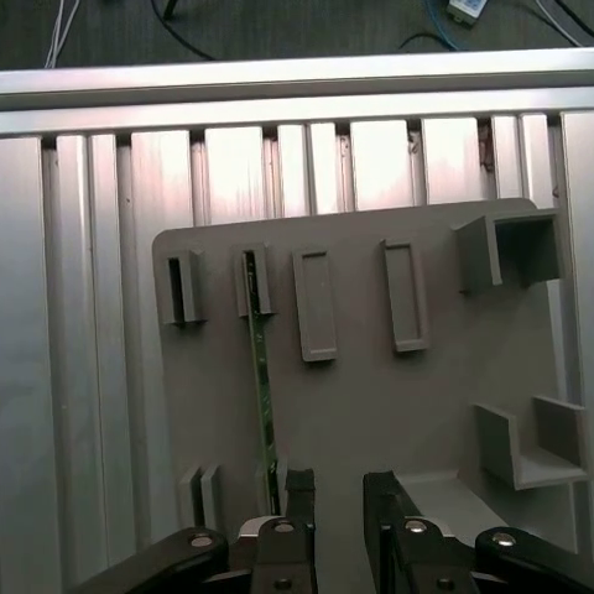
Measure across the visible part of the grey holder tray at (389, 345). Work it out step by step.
Real size ≈ 20.4 cm
Edges: (169, 419), (555, 384)
Apparent size = √((555 − 169)² + (419 − 384)²) = 388 px
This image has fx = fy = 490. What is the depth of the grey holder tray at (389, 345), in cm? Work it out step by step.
Depth = focal length × real size / apparent size = 490 × 20.4 / 388 = 25.8 cm
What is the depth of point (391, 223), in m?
0.261
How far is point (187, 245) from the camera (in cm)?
25.7
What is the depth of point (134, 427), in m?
0.259
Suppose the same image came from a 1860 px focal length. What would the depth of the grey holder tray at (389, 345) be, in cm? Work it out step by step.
Depth = focal length × real size / apparent size = 1860 × 20.4 / 388 = 97.8 cm
